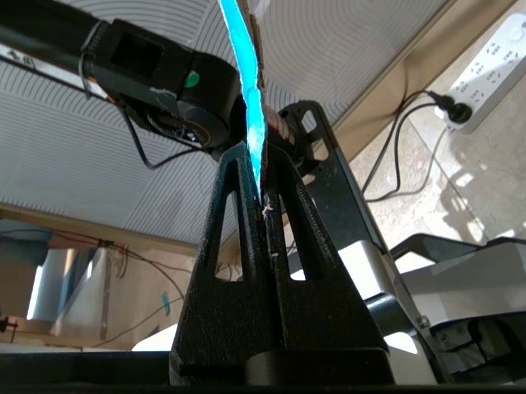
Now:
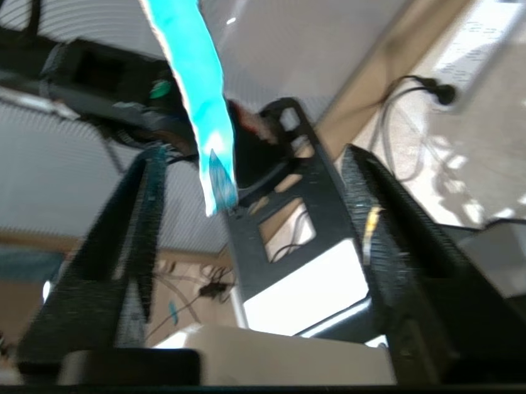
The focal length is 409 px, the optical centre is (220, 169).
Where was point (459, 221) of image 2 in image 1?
[460, 237]
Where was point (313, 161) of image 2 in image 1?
[329, 164]
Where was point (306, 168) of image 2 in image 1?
[322, 170]
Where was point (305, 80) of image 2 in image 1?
[322, 85]
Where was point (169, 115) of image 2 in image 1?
[198, 106]
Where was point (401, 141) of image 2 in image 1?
[411, 154]
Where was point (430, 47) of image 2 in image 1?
[449, 65]
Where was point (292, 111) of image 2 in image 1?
[310, 114]
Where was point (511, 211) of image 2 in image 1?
[514, 233]
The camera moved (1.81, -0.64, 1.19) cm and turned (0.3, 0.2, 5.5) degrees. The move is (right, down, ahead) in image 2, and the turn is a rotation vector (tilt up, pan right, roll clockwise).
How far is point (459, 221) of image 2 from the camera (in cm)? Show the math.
Match in image 1: (460, 237)
Lens distortion: small
With the camera's turn undone = (460, 237) rotated by (-0.3, -0.2, -5.5) degrees = (464, 216)
Disparity in x = 464 - 459 = 5 px, too small to triangulate
Estimated depth: about 77.4 cm
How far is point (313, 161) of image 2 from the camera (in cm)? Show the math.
Match in image 1: (329, 164)
Lens distortion: small
With the camera's turn undone = (329, 164) rotated by (-0.3, -0.2, -5.5) degrees = (327, 156)
Disparity in x = 327 - 313 = 14 px
Pixels from centre = 327 - 220 = 107 px
Depth = (focal length * move right - pixels from centre * move ahead) / disparity = (409 * 1.81 - 107 * 1.19) / 14 = (740.29 - 127.33) / 14 = 612.96 / 14 = 43.8 cm
